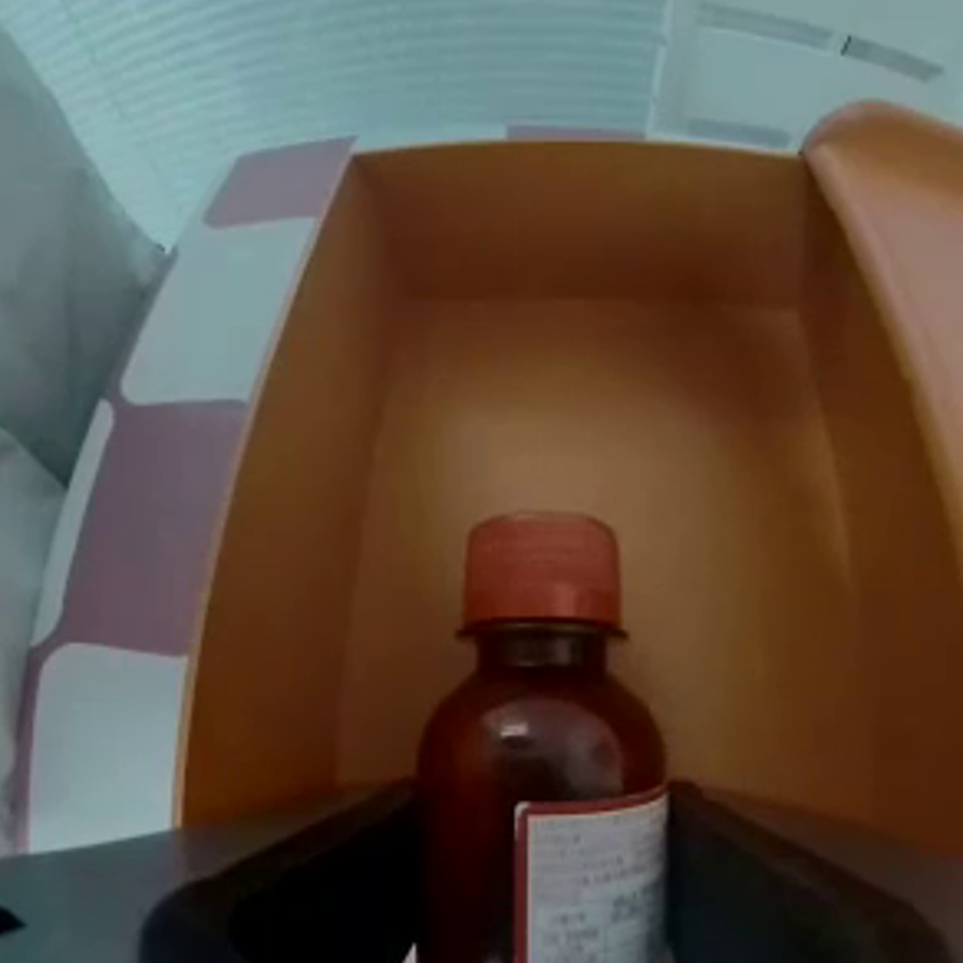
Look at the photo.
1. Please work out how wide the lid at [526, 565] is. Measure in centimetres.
1.9 cm
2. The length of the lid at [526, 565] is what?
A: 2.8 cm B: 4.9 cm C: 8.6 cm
A
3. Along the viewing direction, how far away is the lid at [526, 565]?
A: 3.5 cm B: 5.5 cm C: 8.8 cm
C
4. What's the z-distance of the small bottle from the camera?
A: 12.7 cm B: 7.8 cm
B
